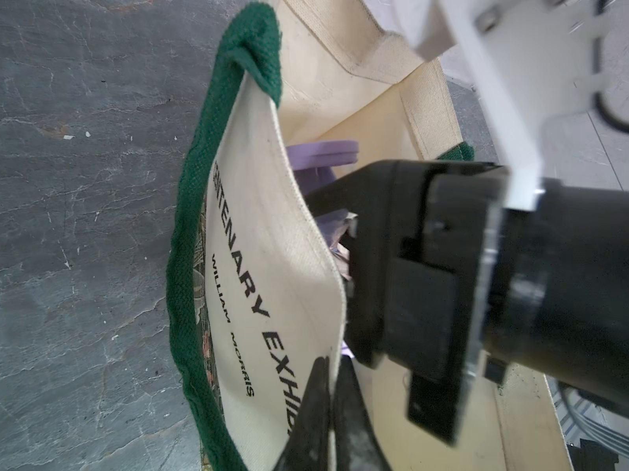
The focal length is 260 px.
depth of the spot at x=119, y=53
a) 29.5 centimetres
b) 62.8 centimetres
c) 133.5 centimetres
a)
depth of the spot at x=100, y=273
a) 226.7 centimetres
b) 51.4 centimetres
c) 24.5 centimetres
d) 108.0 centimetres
c)
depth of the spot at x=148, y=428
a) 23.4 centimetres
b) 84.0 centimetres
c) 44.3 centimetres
a)
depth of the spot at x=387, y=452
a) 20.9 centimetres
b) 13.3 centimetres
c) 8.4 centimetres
a)
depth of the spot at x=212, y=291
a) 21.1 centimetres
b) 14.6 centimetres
b)
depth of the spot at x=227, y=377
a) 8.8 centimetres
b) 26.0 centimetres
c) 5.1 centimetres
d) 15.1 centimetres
d)
